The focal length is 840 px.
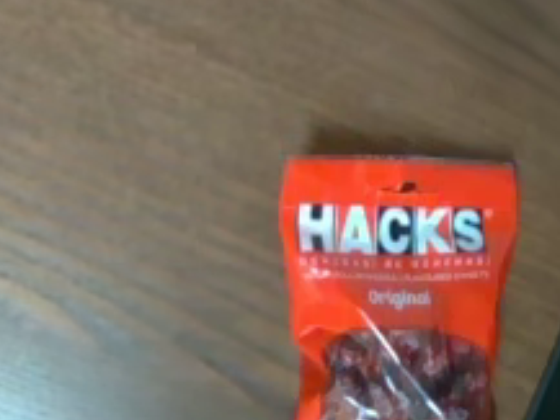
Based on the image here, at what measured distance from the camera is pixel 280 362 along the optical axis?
0.393m

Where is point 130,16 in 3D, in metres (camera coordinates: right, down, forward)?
(-0.067, -0.088, 0.393)

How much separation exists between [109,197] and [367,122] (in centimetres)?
12.4

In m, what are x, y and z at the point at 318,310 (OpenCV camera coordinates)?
(0.018, 0.044, 0.366)

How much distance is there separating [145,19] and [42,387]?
6.79 inches

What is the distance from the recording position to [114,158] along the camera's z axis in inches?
15.36

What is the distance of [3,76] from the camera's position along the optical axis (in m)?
0.387

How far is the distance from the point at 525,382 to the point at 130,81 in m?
0.237

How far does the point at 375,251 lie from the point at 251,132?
0.081m

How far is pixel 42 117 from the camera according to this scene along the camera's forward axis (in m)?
0.388

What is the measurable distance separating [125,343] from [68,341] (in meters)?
0.025

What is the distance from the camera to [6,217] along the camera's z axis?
15.15 inches

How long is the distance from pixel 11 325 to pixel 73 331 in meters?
0.026

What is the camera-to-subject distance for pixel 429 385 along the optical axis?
0.362 metres

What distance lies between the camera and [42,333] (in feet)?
1.261

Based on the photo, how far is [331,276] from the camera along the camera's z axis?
362 millimetres

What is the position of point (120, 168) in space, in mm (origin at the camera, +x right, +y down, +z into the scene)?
(-71, -18, 390)

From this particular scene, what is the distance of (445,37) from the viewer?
1.332 ft
